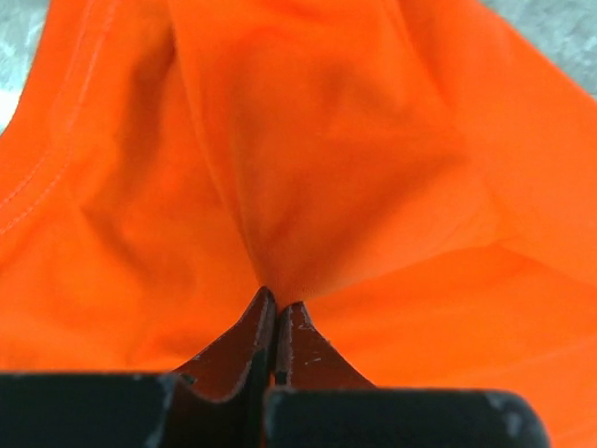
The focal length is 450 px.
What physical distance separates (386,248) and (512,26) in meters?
0.128

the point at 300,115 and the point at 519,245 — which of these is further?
the point at 519,245

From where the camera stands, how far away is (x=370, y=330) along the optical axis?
0.280 metres

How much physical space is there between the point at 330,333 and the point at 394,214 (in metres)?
0.093

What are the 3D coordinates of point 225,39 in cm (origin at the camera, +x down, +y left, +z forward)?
(-7.6, 3.0, 18.8)

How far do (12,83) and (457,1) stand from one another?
19.0 centimetres

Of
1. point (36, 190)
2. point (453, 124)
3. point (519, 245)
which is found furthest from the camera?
point (519, 245)

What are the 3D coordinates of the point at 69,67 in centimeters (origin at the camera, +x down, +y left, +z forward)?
(-6.0, 8.8, 17.5)

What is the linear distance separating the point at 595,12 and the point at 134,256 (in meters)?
0.267

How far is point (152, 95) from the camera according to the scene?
191mm

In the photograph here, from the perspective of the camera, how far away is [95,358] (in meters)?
0.223

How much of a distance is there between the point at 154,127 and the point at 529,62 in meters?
0.188

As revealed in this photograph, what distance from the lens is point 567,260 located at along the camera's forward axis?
0.987 ft

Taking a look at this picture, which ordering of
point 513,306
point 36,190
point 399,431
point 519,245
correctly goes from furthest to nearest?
point 513,306
point 519,245
point 36,190
point 399,431

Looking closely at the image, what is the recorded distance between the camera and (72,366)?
0.723 feet

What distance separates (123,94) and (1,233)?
8.2 centimetres

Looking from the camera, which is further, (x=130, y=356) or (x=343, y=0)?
(x=130, y=356)

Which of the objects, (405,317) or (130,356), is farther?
(405,317)

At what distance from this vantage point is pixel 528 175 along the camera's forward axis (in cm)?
25.3

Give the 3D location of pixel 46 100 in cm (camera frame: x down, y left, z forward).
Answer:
(-4.9, 10.0, 17.9)

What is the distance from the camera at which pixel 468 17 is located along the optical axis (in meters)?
0.207

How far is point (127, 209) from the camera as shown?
0.204 metres

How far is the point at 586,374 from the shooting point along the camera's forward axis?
38.1 centimetres
